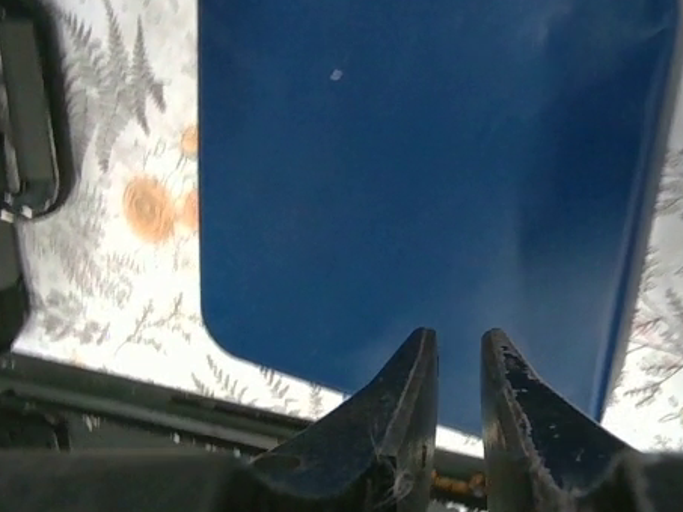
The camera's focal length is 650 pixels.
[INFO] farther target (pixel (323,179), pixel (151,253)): pixel (151,253)
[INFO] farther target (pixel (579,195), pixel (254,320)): pixel (254,320)
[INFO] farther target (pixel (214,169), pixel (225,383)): pixel (225,383)
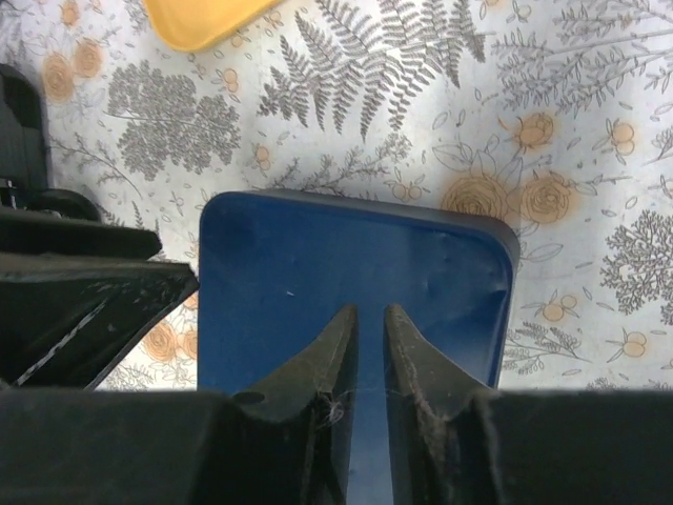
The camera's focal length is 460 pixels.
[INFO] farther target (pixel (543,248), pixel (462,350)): pixel (543,248)
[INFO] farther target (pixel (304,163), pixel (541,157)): pixel (304,163)
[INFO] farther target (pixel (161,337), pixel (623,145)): pixel (161,337)
